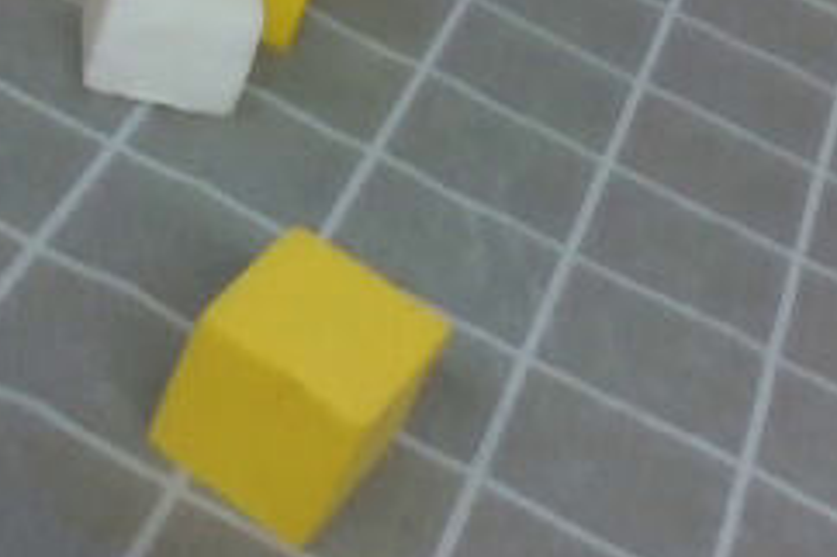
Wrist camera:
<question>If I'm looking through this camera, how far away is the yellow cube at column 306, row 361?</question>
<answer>36.1 centimeters.</answer>
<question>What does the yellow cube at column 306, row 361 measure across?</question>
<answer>3.9 centimeters wide.</answer>
